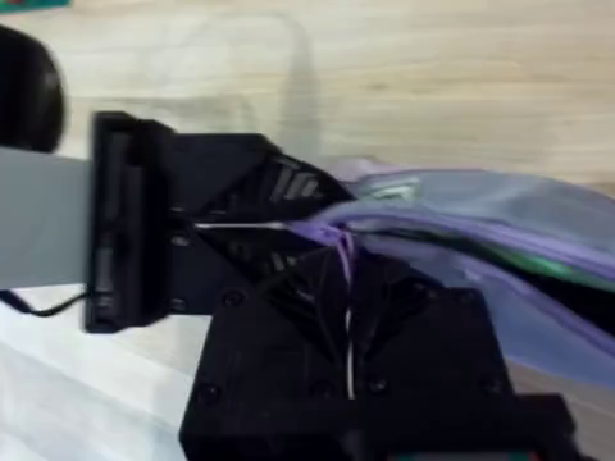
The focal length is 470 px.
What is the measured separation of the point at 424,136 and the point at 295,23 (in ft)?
0.465

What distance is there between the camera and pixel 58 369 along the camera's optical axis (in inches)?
19.17

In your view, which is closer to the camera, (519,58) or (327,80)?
(519,58)

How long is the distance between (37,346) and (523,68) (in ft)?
1.700

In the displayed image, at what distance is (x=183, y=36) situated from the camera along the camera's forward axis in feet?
1.373

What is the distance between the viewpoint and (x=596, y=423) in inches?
9.17

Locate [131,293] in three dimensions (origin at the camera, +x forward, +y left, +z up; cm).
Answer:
(20.8, 7.5, -2.7)

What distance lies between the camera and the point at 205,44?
0.404 m

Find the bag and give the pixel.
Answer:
(595, 224)

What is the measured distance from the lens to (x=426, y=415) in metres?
0.099

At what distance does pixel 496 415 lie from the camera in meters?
0.097

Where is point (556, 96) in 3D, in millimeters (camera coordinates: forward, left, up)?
(251, -139, 75)

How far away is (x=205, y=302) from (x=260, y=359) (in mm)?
97

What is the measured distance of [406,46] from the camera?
0.302m

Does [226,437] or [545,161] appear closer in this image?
[226,437]

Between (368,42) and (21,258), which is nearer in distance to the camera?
(21,258)

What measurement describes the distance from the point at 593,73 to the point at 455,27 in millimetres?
87

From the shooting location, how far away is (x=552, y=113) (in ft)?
0.825
